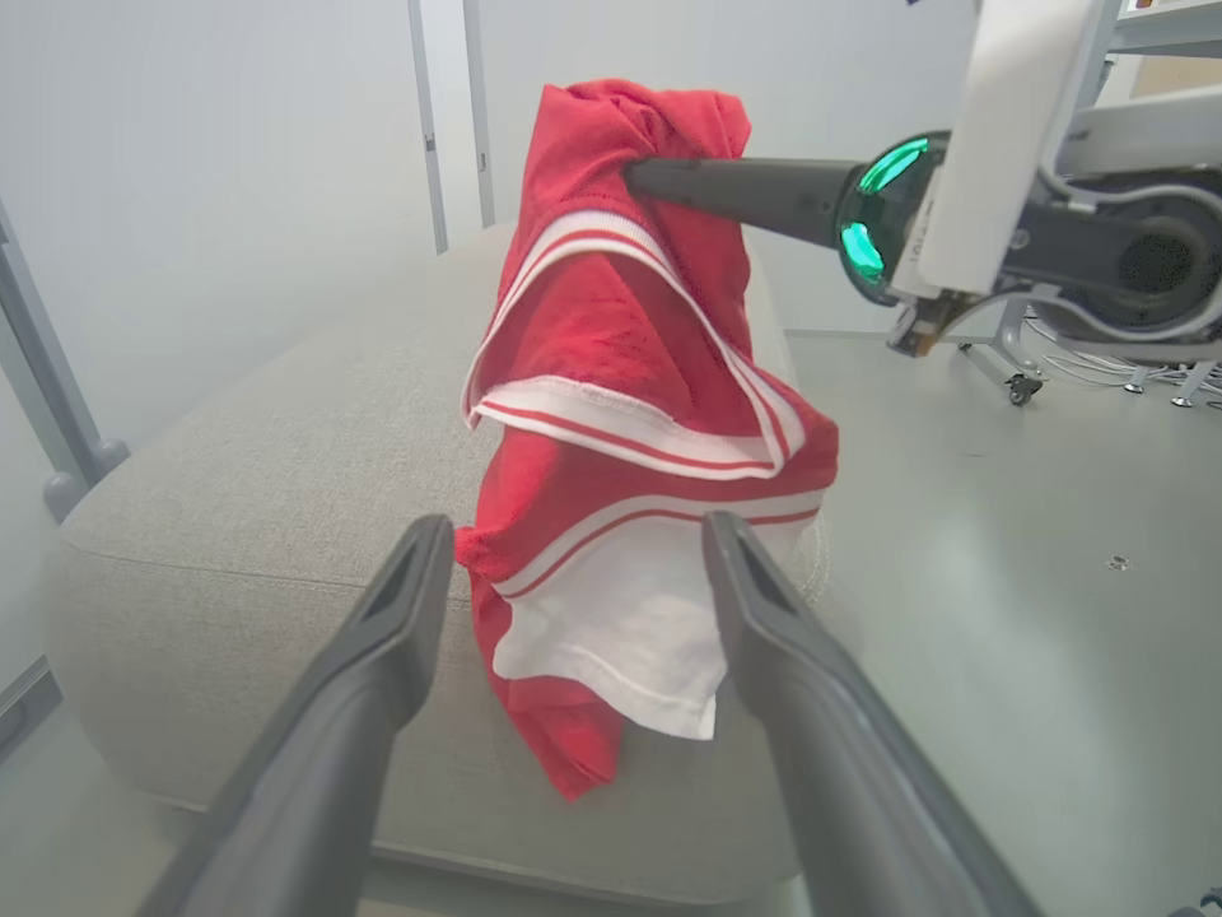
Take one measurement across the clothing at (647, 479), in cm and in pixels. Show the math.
True span ~ 24.3 cm
Edges: (635, 722), (667, 92)
Apparent span = sqrt((667 - 635)**2 + (722 - 92)**2) = 631 px
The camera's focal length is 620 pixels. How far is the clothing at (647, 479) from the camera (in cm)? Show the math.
Depth = focal length * true span / apparent span = 620 * 24.3 / 631 = 23.9 cm
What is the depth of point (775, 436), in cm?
22.2
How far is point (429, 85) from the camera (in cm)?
138.8
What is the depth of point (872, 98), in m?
1.231
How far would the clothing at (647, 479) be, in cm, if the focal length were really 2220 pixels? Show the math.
Depth = focal length * true span / apparent span = 2220 * 24.3 / 631 = 85.5 cm
